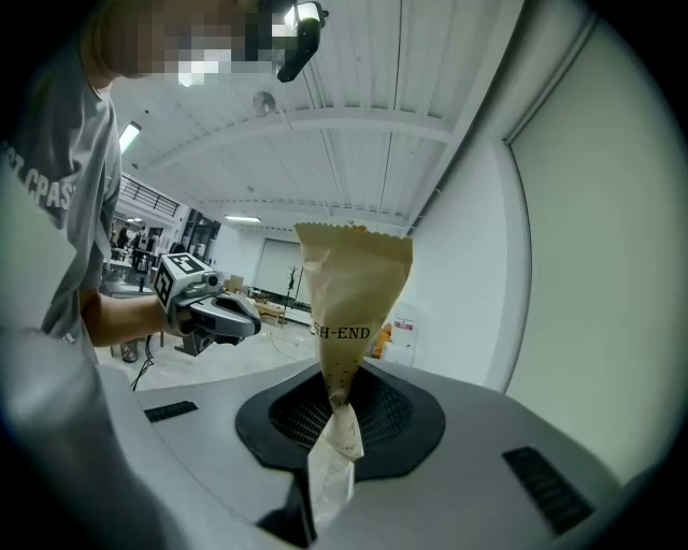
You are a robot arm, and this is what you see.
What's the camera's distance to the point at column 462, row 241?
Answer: That's 109.7 centimeters.
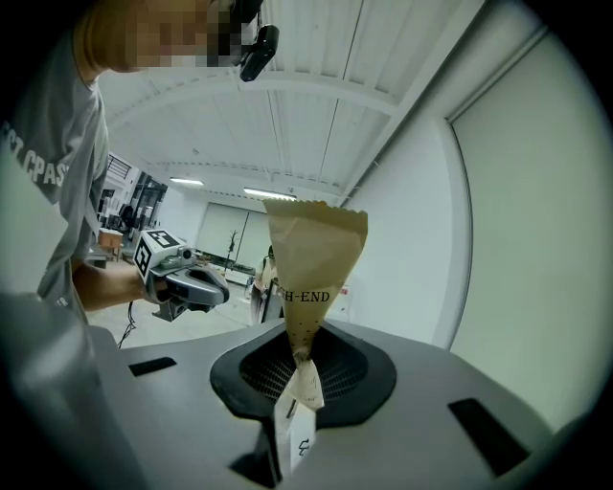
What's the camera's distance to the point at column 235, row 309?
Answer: That's 255.5 centimeters.
